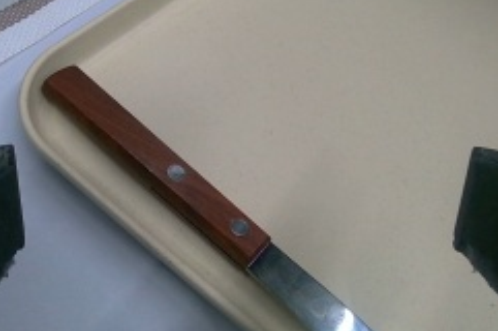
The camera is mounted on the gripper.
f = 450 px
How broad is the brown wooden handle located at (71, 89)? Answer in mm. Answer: ~13 mm.
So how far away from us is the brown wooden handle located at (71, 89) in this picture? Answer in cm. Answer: ~16.5 cm.
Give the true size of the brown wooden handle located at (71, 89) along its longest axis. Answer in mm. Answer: ~98 mm.
